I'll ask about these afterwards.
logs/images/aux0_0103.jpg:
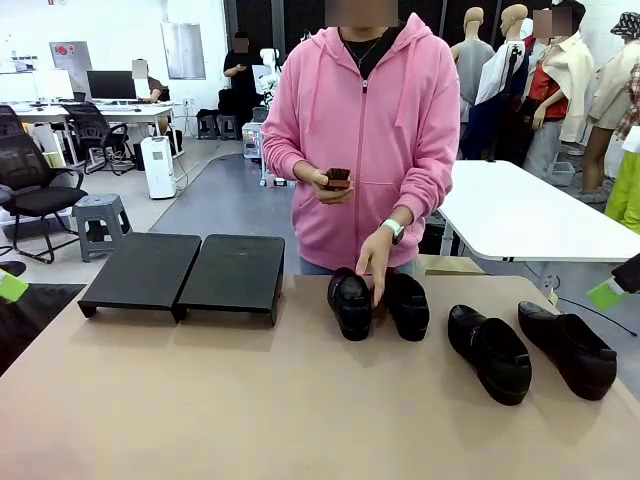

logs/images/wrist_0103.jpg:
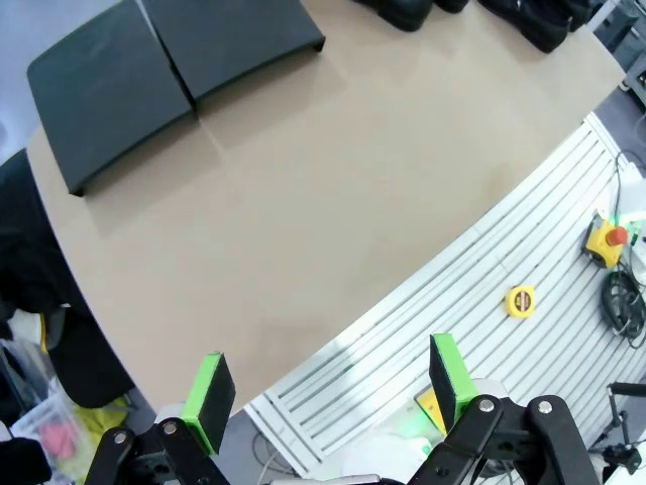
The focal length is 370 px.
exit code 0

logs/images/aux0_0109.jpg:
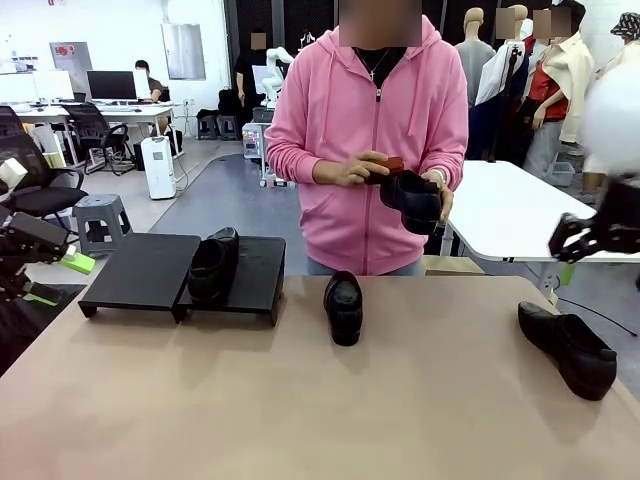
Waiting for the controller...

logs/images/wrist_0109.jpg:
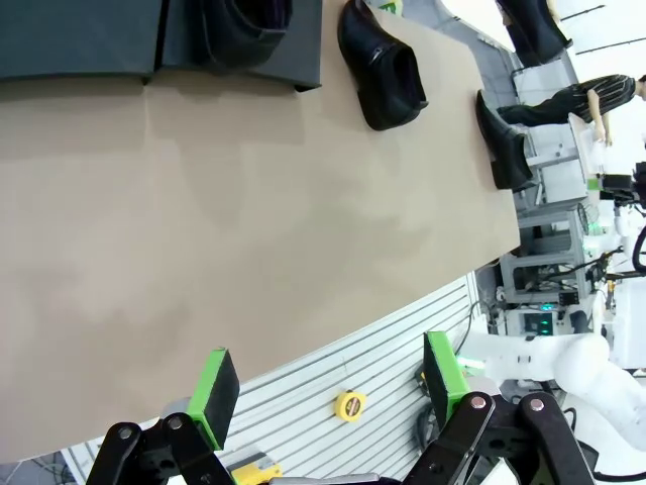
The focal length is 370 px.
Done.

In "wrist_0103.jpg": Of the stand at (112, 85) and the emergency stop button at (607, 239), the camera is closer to the stand.
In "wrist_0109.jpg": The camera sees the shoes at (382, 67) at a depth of 21 in.
